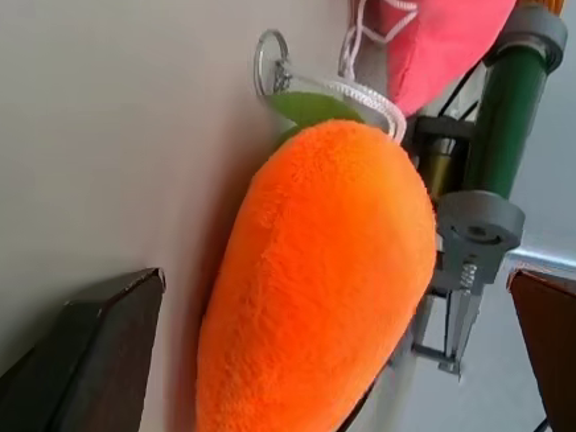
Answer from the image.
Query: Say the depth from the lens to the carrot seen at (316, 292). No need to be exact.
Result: approximately 10 centimeters
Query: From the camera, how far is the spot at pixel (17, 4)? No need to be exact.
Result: approximately 7 centimeters
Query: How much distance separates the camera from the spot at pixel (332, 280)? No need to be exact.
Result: approximately 10 centimeters
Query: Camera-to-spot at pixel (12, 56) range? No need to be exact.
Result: approximately 7 centimeters
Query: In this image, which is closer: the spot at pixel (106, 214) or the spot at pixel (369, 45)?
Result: the spot at pixel (106, 214)
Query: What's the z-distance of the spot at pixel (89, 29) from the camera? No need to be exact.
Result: approximately 8 centimeters
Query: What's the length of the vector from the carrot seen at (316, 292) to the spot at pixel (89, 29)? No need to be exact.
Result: approximately 6 centimeters
